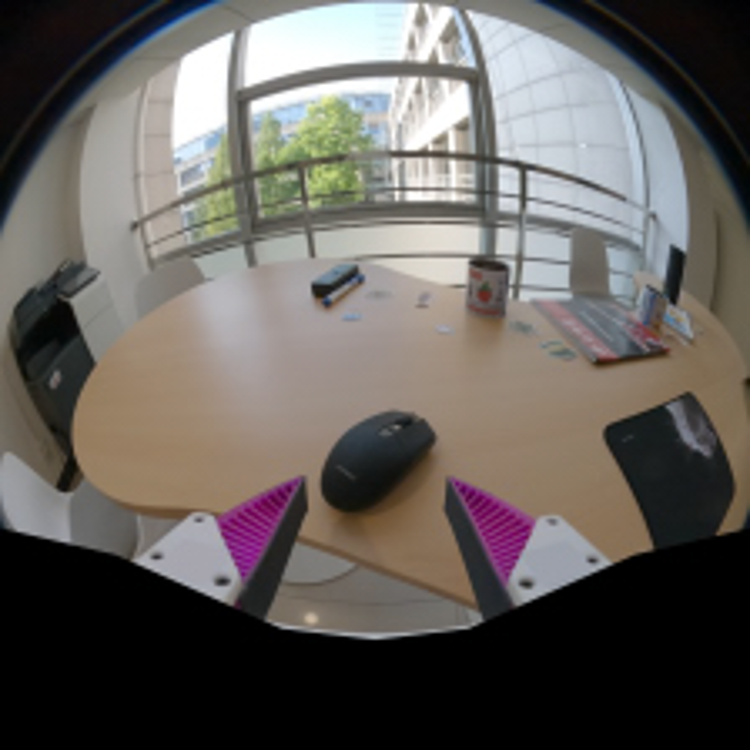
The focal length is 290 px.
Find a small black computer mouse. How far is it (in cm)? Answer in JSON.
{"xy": [369, 457], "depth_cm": 21.3}
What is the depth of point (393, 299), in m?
0.523
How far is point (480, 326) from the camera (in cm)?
43.0
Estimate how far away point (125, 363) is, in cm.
44.2
